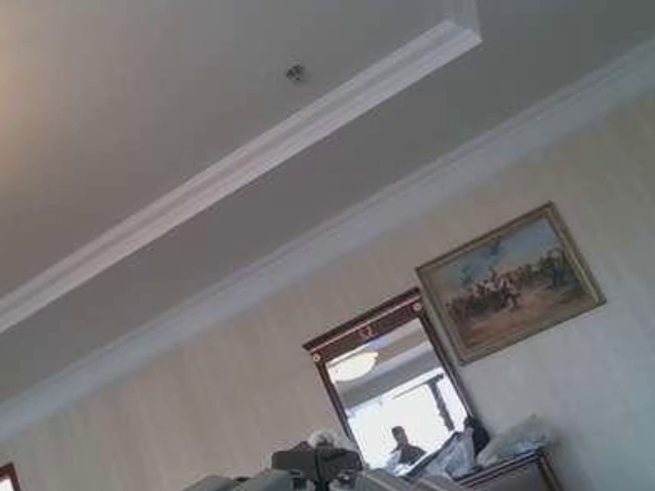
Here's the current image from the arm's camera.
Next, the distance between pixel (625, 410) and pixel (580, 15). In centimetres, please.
About 189.8 centimetres
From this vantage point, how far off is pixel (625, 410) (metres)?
About 3.307 metres
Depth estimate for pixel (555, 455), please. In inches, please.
About 131.9 inches
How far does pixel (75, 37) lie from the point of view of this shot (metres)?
About 2.094 metres
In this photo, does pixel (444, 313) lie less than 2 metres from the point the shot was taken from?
No
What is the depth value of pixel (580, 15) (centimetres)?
About 311.5 centimetres
